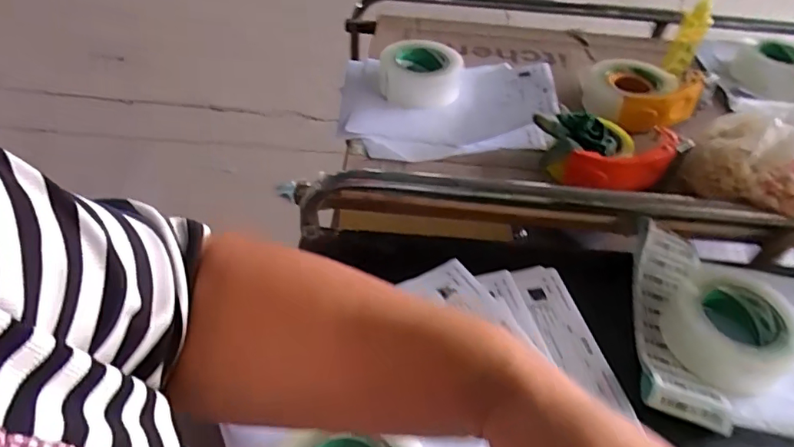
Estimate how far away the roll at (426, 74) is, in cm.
80.0
